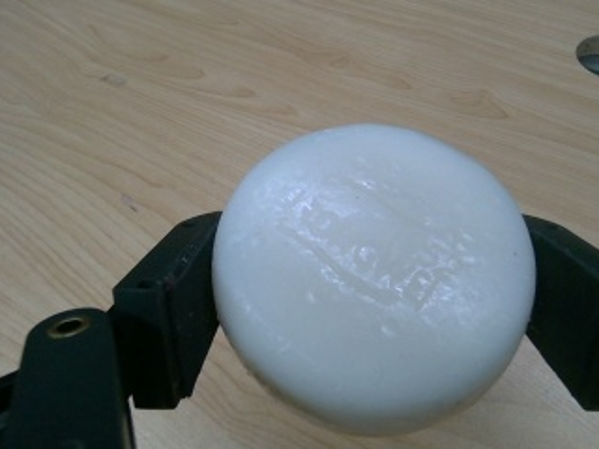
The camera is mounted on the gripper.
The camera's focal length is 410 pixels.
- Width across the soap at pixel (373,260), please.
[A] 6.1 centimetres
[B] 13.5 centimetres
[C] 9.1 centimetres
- [A]
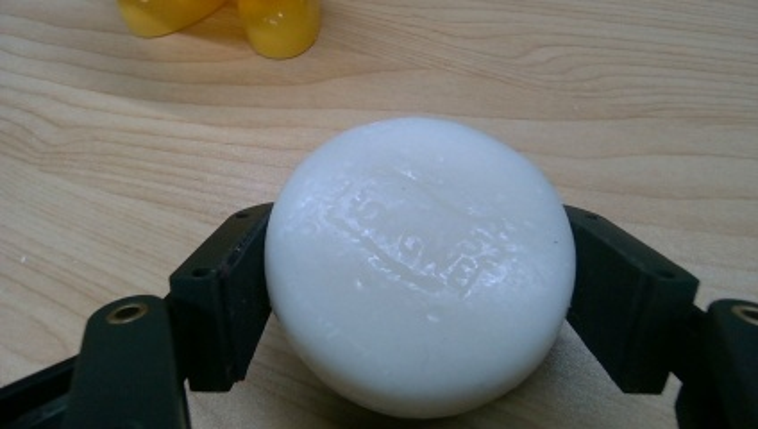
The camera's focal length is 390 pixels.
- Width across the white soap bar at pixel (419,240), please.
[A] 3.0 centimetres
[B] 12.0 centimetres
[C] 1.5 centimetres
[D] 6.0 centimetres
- [D]
